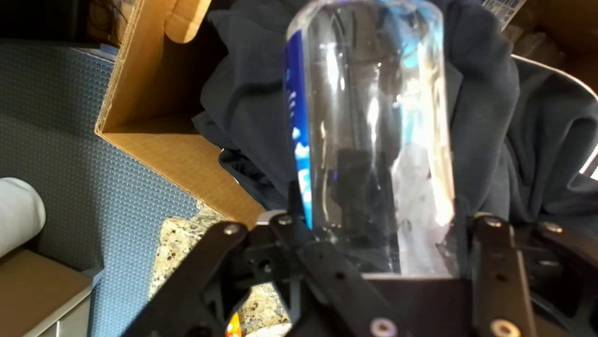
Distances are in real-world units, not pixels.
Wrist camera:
- straight-line distance the spot at pixel column 222, row 198 to the spot at pixel column 11, row 203: 1.92 m
- more distant: the spot at pixel column 225, row 223 or the spot at pixel column 48, row 226: The spot at pixel column 48, row 226
- the spot at pixel column 65, row 49 depth value: 1.57 m
- the spot at pixel column 20, row 195 depth value: 1.77 m
